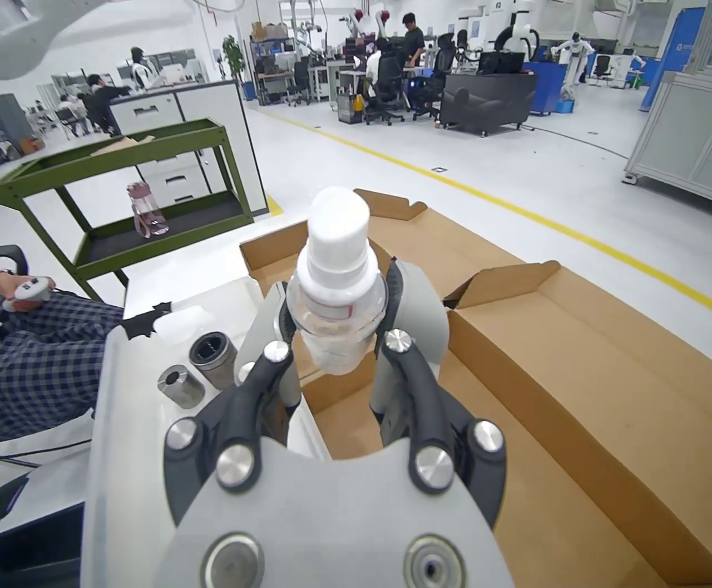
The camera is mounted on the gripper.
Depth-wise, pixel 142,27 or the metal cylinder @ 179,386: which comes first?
It looks like the metal cylinder @ 179,386 is nearer.

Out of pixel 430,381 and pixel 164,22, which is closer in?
I'd say pixel 430,381.

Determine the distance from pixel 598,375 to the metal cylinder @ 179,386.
Somewhere around 0.494 m.

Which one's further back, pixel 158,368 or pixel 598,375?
Pixel 158,368 is the more distant one.

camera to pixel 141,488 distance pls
Roughly 0.279 m from the viewpoint.

